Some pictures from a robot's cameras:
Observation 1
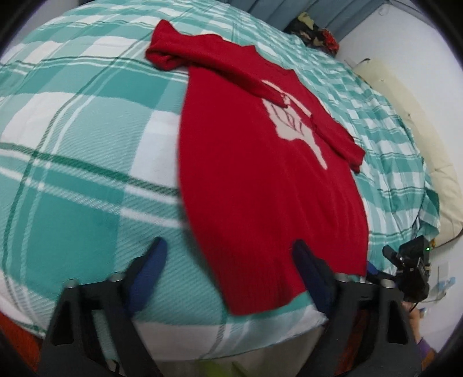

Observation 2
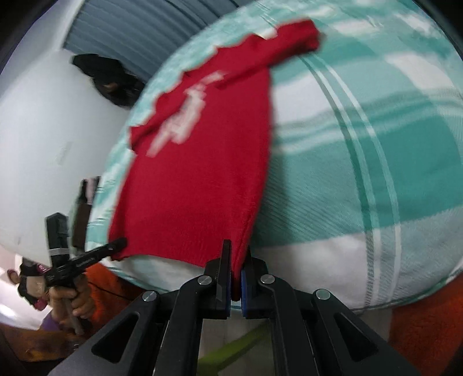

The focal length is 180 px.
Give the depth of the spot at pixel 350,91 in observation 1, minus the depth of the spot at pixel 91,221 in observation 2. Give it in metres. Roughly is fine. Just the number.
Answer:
0.15
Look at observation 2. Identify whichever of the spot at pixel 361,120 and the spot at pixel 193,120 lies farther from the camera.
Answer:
spot at pixel 193,120
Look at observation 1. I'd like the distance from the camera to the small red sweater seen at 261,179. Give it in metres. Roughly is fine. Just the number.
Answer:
0.16
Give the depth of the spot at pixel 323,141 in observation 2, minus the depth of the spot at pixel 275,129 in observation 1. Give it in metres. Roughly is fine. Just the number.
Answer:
-0.10
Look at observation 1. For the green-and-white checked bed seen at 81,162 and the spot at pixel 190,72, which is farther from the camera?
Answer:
spot at pixel 190,72
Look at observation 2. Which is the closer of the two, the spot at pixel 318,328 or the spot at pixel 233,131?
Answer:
spot at pixel 318,328
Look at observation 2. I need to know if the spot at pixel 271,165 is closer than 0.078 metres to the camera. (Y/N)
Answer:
N
